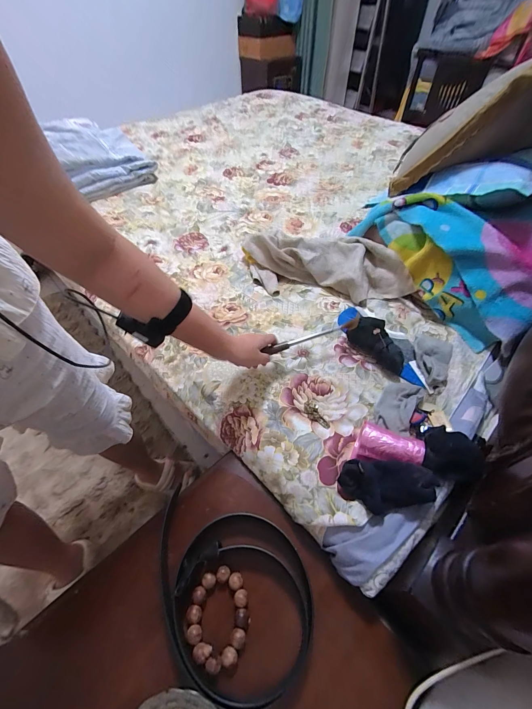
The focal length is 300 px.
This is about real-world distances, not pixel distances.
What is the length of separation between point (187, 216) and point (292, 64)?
5.448ft

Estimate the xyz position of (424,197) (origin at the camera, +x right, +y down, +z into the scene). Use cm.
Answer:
(35.1, -34.7, 65.7)

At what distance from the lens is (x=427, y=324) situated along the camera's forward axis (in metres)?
0.632

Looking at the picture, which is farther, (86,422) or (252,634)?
(86,422)

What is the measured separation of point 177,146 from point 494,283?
51.44 inches

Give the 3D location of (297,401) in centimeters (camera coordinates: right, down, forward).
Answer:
(5.7, 8.4, 53.1)

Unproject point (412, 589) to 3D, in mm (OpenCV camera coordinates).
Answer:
(165, 264, 333)

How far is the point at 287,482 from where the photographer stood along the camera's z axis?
17.99 inches

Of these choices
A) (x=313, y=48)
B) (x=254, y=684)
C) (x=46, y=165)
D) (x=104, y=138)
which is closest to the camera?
(x=46, y=165)

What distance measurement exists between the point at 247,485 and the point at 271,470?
0.178 ft

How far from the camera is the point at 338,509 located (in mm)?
414

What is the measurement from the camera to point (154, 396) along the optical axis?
3.764 ft

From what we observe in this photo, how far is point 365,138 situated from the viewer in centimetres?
129.9

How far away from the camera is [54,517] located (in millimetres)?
865

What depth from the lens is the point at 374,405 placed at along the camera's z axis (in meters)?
0.518

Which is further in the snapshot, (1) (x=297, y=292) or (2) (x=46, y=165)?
(1) (x=297, y=292)

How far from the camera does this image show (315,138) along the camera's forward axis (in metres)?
1.305

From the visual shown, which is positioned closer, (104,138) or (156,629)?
(156,629)

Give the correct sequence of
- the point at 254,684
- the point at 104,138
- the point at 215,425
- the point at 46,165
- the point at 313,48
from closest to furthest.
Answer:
the point at 46,165 → the point at 254,684 → the point at 215,425 → the point at 104,138 → the point at 313,48

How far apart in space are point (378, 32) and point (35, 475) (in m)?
2.903

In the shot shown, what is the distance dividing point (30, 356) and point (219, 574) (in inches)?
16.29

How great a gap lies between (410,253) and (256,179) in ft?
2.335

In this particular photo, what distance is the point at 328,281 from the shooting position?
70.9 cm
